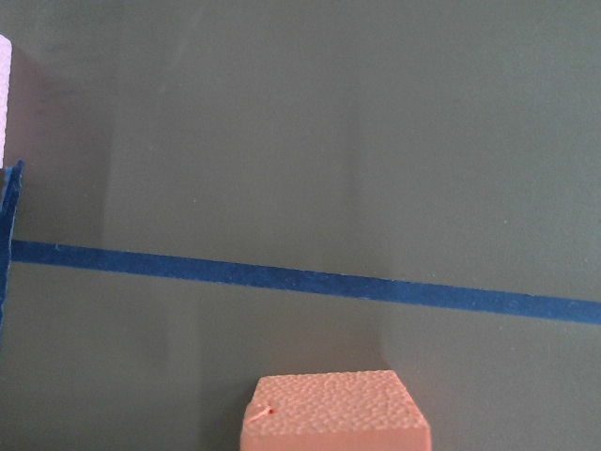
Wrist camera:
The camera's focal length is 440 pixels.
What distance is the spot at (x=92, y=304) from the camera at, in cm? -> around 19.8 centimeters
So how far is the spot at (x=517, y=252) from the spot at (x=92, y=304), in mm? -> around 193 millimeters
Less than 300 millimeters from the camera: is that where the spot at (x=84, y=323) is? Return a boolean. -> true
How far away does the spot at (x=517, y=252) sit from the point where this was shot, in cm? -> around 19.4 centimeters
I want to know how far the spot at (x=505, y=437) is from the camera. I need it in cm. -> around 19.1 centimeters
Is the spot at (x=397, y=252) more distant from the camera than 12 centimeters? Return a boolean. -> true
